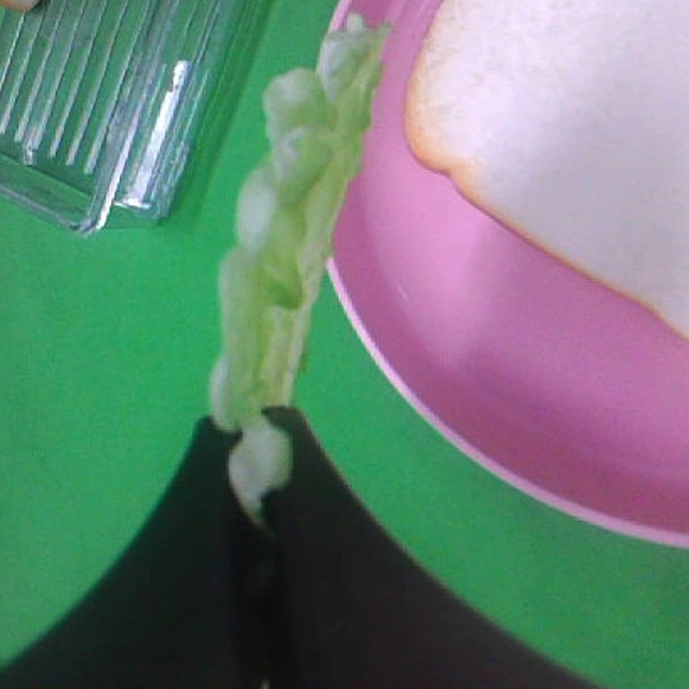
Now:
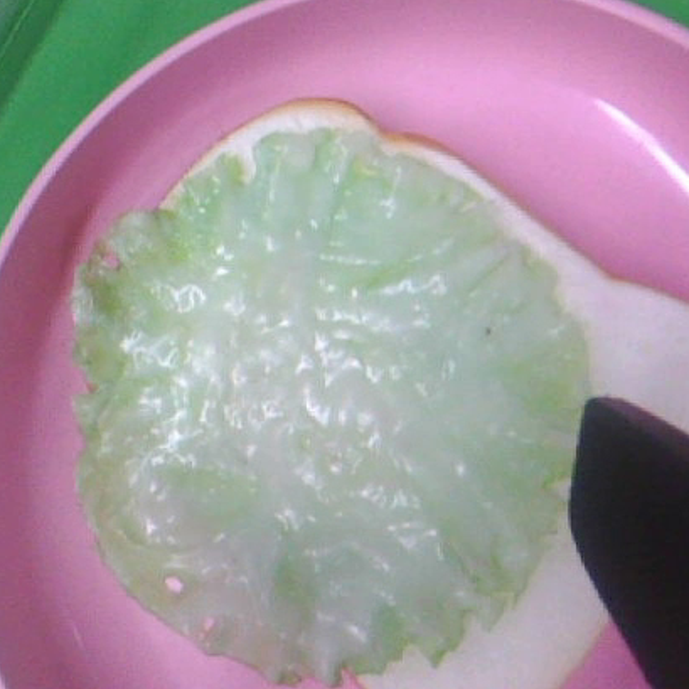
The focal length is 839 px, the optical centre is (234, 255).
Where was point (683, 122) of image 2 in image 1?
out of view
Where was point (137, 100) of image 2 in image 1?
out of view
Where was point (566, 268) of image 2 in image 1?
out of view
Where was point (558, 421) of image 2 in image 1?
out of view
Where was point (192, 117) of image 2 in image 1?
out of view
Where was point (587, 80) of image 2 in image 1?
out of view
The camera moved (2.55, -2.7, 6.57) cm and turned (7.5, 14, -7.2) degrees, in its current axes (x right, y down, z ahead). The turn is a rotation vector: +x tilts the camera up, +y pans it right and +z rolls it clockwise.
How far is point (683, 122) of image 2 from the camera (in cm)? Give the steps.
Match in image 1: out of view, so can't triangulate
Depth by eye ≈ 18.9 cm
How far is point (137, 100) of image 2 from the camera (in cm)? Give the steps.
Match in image 1: out of view, so can't triangulate
Depth by eye ≈ 21.2 cm
